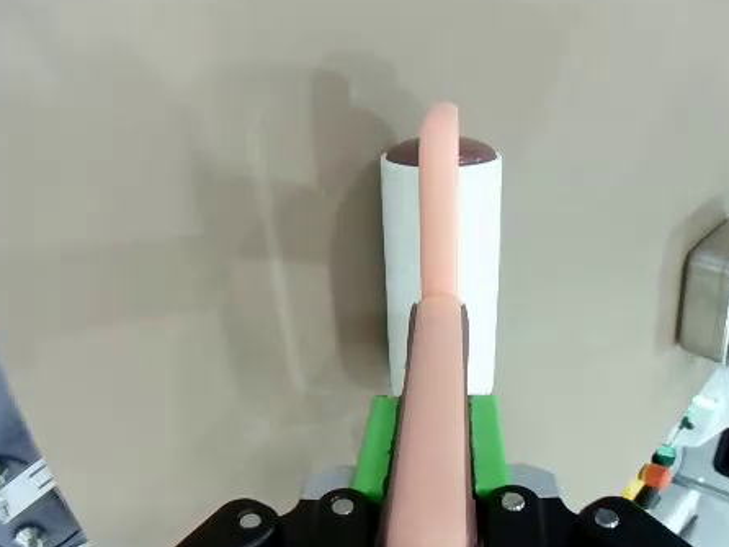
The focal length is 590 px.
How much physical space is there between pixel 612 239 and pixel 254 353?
0.28 metres

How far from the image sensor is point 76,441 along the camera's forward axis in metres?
0.18

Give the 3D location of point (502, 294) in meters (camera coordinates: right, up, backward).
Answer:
(0.075, -0.012, -0.316)

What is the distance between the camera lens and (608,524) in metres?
0.09

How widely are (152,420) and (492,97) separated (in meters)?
0.21

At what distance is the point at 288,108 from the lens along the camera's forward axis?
0.676ft

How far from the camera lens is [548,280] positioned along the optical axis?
0.35 m

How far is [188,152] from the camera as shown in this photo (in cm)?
18.5

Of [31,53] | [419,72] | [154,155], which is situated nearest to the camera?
[31,53]

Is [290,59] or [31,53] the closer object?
[31,53]

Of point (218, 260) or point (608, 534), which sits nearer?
point (608, 534)

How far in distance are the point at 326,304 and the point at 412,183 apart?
65 millimetres

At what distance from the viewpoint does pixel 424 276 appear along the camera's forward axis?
0.586ft

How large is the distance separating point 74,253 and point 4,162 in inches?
1.40

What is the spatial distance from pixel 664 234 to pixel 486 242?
1.096ft

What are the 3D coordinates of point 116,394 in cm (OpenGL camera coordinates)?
(-8.3, -4.0, -18.5)

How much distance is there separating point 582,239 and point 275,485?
0.800 feet

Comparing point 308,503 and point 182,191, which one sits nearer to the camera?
point 308,503

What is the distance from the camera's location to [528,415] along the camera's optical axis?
366 millimetres

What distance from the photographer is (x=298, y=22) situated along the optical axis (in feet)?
0.65

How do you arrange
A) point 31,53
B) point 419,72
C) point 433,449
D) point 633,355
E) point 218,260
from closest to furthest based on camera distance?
point 433,449 → point 31,53 → point 218,260 → point 419,72 → point 633,355

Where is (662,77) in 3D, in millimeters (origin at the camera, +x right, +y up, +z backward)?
(230, 155, -405)

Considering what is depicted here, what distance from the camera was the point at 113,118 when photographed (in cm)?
16.6
